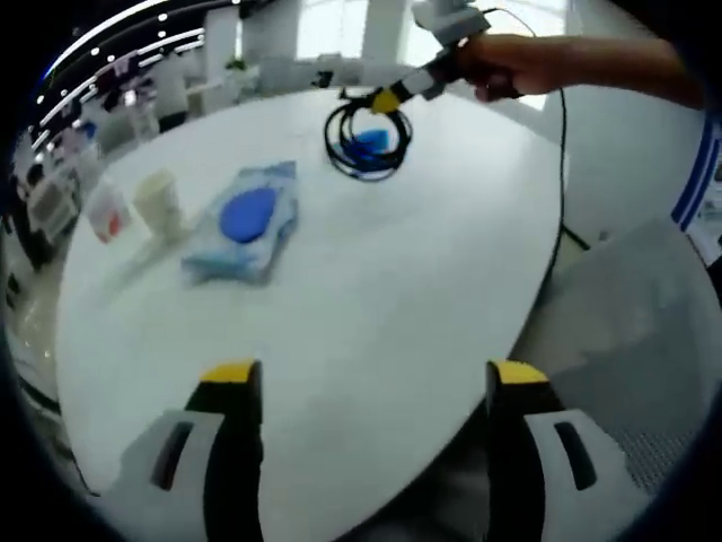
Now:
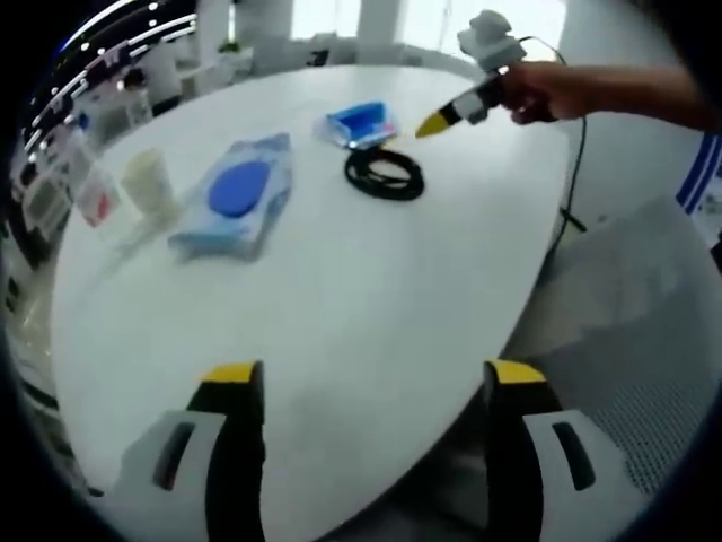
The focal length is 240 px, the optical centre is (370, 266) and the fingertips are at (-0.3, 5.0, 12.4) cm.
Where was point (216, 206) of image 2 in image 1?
[225, 231]
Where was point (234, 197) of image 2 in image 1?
[243, 223]
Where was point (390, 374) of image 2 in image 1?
[395, 389]
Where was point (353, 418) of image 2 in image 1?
[358, 429]
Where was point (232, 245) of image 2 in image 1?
[241, 272]
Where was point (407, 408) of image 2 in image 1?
[411, 421]
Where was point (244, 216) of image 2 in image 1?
[253, 242]
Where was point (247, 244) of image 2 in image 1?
[256, 271]
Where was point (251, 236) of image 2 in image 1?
[259, 264]
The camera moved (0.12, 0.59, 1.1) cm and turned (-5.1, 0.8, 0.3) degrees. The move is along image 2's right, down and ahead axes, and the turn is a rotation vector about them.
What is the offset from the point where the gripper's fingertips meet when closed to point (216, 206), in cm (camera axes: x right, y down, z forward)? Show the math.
In image 1: (225, 231)
Lens distortion: too large to triangulate
Depth by eye: about 22.3 cm
Right of the camera: about -17.3 cm
Down from the camera: about -6.8 cm
From the fingertips = (right, down, depth) - fingertips = (-17.3, -6.8, 22.3) - (-0.3, 5.0, 12.4) = (-17.0, -11.8, 9.9) cm
If I closed now, would that point be between the fingertips? no
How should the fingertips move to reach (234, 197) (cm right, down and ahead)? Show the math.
In image 1: (243, 223)
Lens distortion: too large to triangulate
Depth by eye: about 23.5 cm
Right of the camera: about -15.6 cm
Down from the camera: about -8.0 cm
From the fingertips = (right, down, depth) - fingertips = (-15.6, -8.0, 23.5) - (-0.3, 5.0, 12.4) = (-15.3, -13.0, 11.1) cm
If I closed now, would that point be between the fingertips? no
